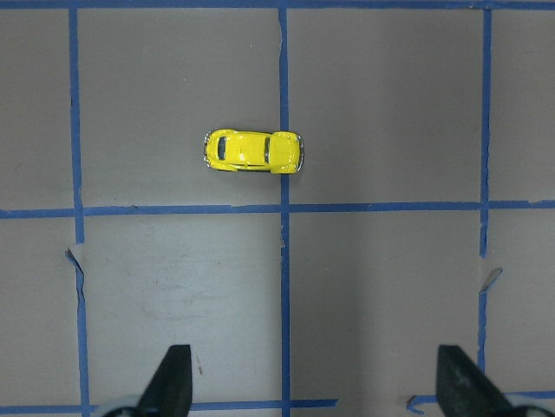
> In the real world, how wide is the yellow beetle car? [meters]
approx. 0.042 m
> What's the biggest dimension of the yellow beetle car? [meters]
approx. 0.111 m
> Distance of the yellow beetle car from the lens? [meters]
approx. 0.438 m
